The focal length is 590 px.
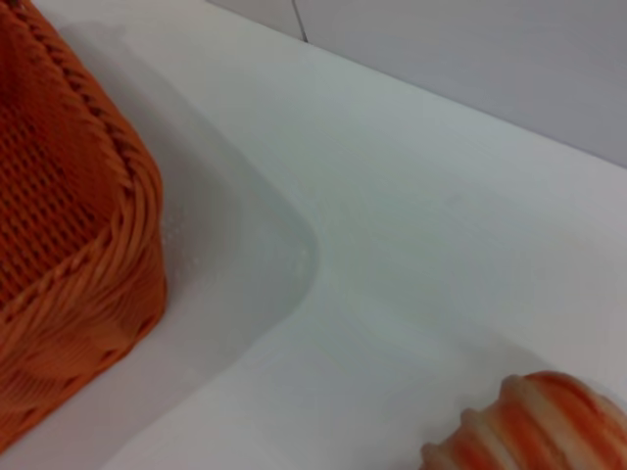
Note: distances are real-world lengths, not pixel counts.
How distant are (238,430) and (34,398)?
8.1 cm

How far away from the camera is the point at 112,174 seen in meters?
0.216

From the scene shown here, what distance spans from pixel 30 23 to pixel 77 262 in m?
0.147

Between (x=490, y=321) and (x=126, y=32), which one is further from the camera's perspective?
(x=126, y=32)

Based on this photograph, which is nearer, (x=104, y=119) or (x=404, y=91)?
(x=104, y=119)

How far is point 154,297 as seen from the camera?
0.250 metres

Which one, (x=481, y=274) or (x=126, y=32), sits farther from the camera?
(x=126, y=32)

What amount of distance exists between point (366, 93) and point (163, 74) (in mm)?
136

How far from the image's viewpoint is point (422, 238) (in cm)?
27.3

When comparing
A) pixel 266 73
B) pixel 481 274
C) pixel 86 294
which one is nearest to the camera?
pixel 86 294

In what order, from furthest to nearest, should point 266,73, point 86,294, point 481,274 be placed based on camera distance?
point 266,73 → point 481,274 → point 86,294

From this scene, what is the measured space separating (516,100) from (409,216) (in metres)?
0.074

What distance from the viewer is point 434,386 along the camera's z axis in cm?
23.6

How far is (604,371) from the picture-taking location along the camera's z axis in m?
0.225

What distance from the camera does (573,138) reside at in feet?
0.903

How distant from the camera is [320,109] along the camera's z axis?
0.330 metres

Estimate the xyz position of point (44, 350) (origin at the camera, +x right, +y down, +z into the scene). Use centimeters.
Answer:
(-9.5, 3.9, 20.6)

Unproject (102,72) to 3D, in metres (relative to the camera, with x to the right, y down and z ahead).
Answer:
(-0.142, -0.107, 0.392)

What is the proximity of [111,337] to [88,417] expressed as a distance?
48mm

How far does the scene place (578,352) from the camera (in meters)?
0.231

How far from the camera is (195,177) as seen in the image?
0.325 metres

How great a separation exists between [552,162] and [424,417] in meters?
0.133

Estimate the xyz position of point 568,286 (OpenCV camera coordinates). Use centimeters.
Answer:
(10.2, 2.1, 24.6)
